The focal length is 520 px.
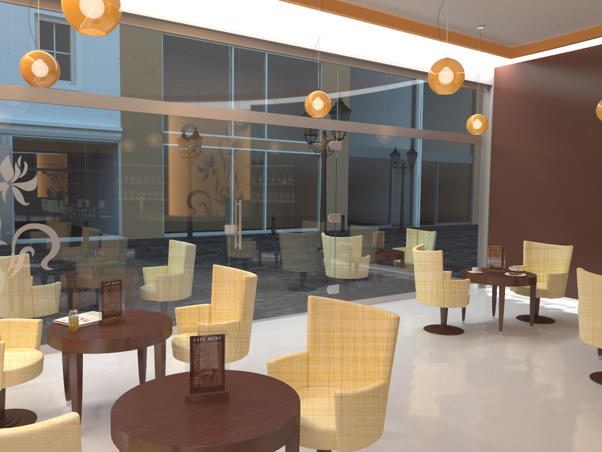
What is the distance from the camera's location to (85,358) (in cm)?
514

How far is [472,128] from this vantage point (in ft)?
24.0

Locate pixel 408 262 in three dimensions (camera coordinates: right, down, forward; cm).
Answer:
(167, 57, 812)

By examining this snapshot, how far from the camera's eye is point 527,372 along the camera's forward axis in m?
4.90

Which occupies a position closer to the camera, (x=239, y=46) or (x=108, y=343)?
(x=108, y=343)

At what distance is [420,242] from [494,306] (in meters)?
1.68

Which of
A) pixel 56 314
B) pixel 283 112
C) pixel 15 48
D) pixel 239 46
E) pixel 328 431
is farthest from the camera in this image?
pixel 283 112

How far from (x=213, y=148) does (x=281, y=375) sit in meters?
3.65

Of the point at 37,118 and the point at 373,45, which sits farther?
the point at 373,45

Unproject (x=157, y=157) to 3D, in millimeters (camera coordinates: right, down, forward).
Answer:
(-1593, -759, 5779)

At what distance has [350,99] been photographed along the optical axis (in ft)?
23.9

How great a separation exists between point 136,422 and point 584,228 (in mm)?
7366

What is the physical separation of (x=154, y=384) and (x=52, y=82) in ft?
9.22

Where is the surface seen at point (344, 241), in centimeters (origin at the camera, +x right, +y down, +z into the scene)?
(61, 22, 737)

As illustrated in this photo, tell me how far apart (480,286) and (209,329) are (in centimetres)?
652

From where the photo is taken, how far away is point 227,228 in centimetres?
632

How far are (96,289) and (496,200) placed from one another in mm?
6572

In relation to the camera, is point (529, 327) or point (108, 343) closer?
point (108, 343)

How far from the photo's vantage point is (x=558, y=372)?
4912mm

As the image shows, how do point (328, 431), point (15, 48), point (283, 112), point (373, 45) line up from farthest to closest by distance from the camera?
1. point (373, 45)
2. point (283, 112)
3. point (15, 48)
4. point (328, 431)

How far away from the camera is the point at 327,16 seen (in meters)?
6.59

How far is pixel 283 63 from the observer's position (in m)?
6.62

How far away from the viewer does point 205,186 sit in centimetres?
612
